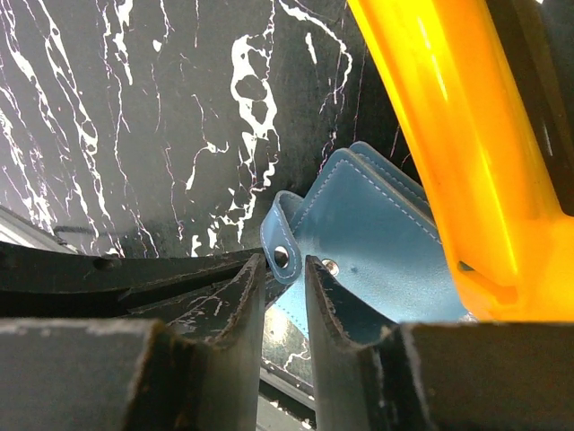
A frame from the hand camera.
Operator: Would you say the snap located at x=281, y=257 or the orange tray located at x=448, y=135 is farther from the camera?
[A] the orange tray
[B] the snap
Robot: B
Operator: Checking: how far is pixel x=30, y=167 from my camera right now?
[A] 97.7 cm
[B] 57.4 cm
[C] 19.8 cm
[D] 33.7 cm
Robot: D
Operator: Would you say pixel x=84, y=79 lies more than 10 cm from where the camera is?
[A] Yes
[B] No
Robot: A
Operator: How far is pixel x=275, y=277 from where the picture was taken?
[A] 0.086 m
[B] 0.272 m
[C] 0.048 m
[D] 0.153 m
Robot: D
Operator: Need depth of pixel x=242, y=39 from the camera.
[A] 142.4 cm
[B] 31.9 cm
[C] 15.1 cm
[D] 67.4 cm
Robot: C
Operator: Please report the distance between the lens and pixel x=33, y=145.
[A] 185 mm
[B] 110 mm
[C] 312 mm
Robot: C
